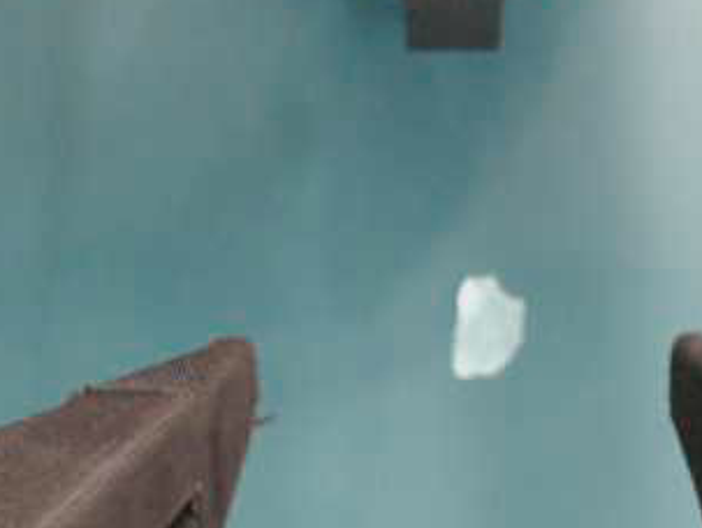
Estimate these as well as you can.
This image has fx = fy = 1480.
[request] Tell me which of the spot at (457, 160) and the spot at (86, 420) sits nearer to the lens.
[reply] The spot at (86, 420).
[request] Camera-to-spot at (98, 91) range?
[reply] ~27.5 centimeters.
[request] What distance separates the spot at (661, 411) from the camera?
[reply] ~25.1 centimeters.
[request] Tell me the distance from the viewpoint to the spot at (54, 68).
[reply] ~27.7 centimeters.
[request] Work out how far the spot at (564, 239) is from the camera's viewpoint.
[reply] ~26.1 centimeters.
